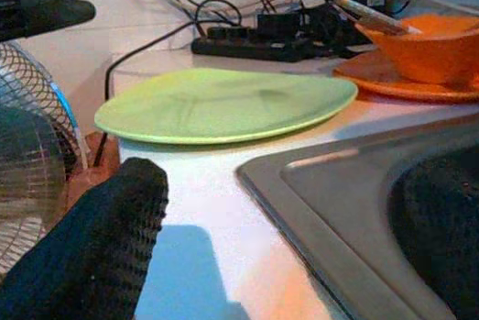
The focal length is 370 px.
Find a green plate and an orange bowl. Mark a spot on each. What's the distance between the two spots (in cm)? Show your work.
Green plate: at (193, 106), depth ≈ 36.1 cm
Orange bowl: at (456, 48), depth ≈ 32.8 cm
Gap in the image plane ≈ 24.6 cm
Depth gap = 36.1 - 32.8 = 3.3 cm
Distance = √(gap in the image plane² + depth gap²) = √(24.6² + 3.3²) = 24.8 cm
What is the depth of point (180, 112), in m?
0.343
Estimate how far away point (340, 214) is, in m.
0.173
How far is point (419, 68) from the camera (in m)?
0.368
